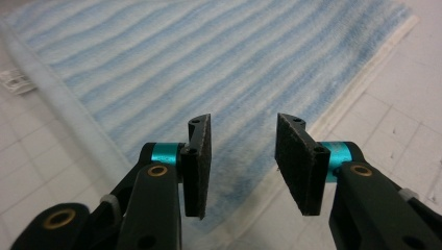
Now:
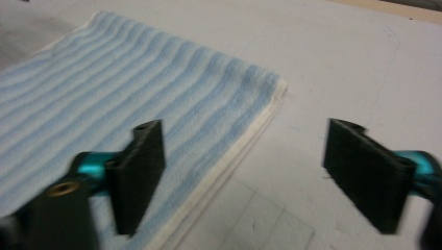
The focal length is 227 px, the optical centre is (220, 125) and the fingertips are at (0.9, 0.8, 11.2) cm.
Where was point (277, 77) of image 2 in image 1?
[409, 11]
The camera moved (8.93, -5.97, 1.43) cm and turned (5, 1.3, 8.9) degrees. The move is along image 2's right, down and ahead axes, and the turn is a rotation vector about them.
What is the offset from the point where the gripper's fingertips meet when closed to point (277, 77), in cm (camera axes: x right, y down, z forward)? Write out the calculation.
Match in image 1: (409, 11)
Lens distortion: small
With the camera's turn undone = (409, 11) rotated by (-5, -1.3, -8.9) degrees = (376, 11)
Shift in x = 376 − 277 = 99 px
Pixels from centre = 376 − 220 = 156 px
Depth = (focal length × move right − pixels from centre × move ahead) / shift = (227 × 8.93 − 156 × 1.43) / 99 = (2027.11 − 223.08) / 99 = 1804.03 / 99 = 18.2 cm
Right of the camera = (x − centre x) × depth / focal length = (277 − 220) × 18.2 / 227 = 4.6 cm
Down from the camera = (y − centre y) × depth / focal length = (77 − 125) × 18.2 / 227 = -3.8 cm
From the fingertips = (right, down, depth) − fingertips = (4.6, -3.8, 18.2) − (0.9, 0.8, 11.2) = (3.7, -4.6, 7.0) cm
Between the fingers? no
